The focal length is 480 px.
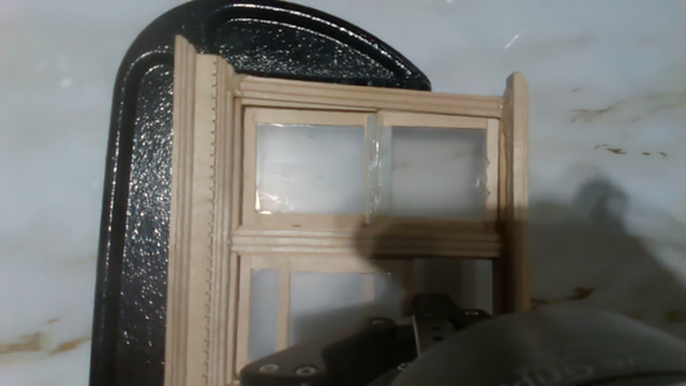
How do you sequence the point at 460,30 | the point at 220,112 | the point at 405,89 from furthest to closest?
1. the point at 460,30
2. the point at 405,89
3. the point at 220,112

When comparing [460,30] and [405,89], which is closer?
[405,89]

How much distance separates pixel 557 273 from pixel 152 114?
0.682 ft

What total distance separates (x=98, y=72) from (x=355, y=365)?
7.04 inches

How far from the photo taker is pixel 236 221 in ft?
0.669

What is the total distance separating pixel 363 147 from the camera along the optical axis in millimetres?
220

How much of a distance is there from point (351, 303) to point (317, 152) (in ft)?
0.228

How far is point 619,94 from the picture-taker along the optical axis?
256mm

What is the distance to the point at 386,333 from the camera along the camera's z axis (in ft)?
0.444

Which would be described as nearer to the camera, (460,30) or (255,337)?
(255,337)

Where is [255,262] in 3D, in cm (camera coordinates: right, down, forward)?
(-4.0, 2.9, 20.7)

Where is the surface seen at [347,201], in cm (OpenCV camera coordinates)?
(-0.1, 0.3, 21.9)

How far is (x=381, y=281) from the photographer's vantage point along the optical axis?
21.6 centimetres

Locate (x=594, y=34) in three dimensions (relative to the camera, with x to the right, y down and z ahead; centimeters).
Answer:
(12.9, -8.4, 25.6)

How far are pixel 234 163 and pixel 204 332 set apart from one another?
6.9cm

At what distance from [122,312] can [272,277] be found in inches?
2.54

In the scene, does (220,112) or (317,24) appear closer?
(220,112)

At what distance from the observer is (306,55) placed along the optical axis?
0.219 m

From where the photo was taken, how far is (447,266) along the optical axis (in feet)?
0.761

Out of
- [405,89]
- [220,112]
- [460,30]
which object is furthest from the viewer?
[460,30]

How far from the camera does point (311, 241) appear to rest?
20.4 centimetres

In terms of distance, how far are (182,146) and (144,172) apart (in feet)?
0.101

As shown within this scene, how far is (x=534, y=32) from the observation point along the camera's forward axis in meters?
0.252
